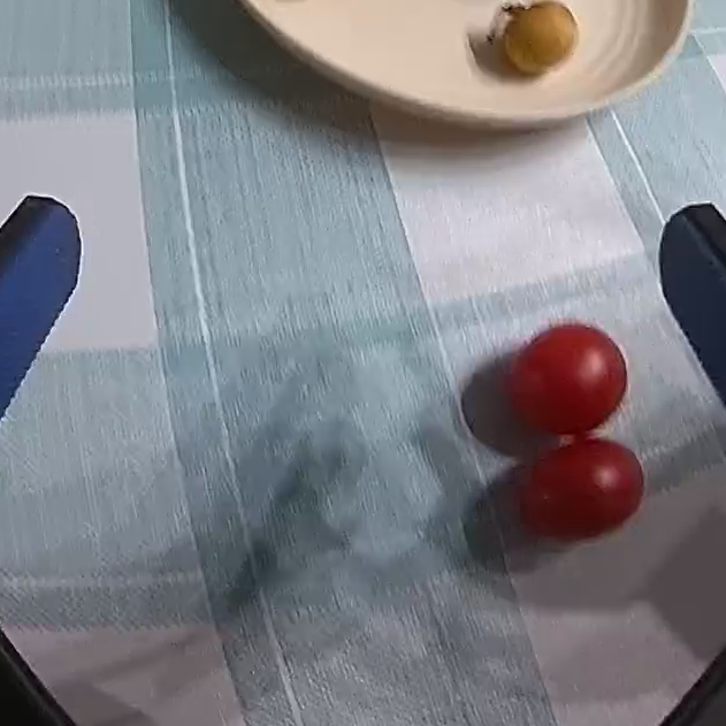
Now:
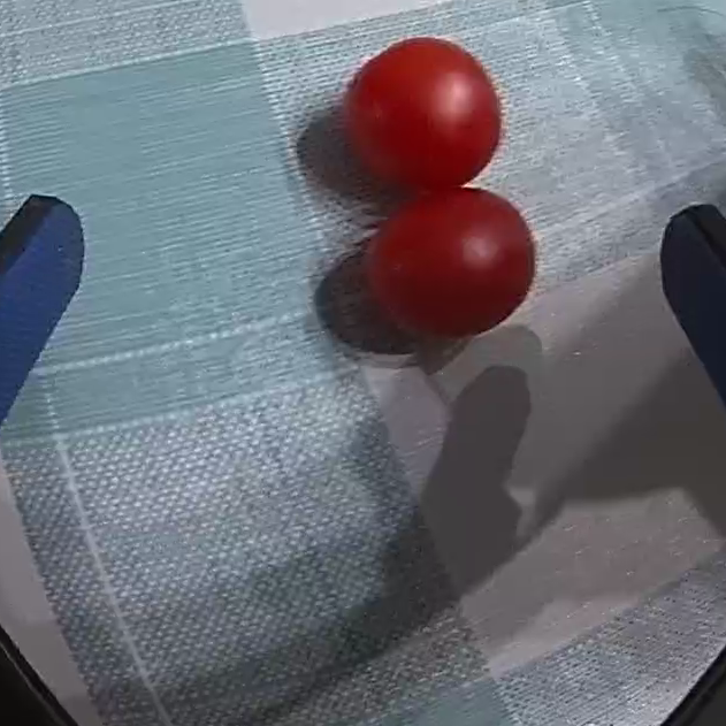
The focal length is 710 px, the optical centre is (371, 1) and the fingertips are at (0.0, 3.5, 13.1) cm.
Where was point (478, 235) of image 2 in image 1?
[601, 470]
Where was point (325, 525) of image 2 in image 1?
[466, 668]
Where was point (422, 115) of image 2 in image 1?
[568, 381]
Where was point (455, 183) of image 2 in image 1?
[587, 431]
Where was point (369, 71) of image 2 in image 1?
[528, 348]
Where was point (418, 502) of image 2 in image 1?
[535, 649]
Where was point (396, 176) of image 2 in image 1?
[543, 425]
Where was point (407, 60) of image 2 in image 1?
[559, 339]
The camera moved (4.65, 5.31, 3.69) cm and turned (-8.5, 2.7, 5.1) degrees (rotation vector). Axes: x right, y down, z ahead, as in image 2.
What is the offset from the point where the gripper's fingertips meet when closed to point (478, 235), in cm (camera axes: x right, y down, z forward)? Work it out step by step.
In image 1: (601, 470)
Lens distortion: too large to triangulate
Depth ≈ 13.3 cm
Right of the camera ≈ 2.1 cm
Down from the camera ≈ 4.6 cm
From the fingertips = (right, down, depth) - fingertips = (2.1, 4.6, 13.3) - (0.0, 3.5, 13.1) = (2.1, 1.1, 0.2) cm
Between the fingers? maybe
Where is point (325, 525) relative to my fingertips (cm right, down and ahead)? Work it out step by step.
In image 1: (466, 668)
Lens distortion: too large to triangulate
Depth ≈ 12.1 cm
Right of the camera ≈ -1.0 cm
Down from the camera ≈ 11.2 cm
From the fingertips = (right, down, depth) - fingertips = (-1.0, 11.2, 12.1) - (0.0, 3.5, 13.1) = (-1.0, 7.7, -1.0) cm
Between the fingers? no
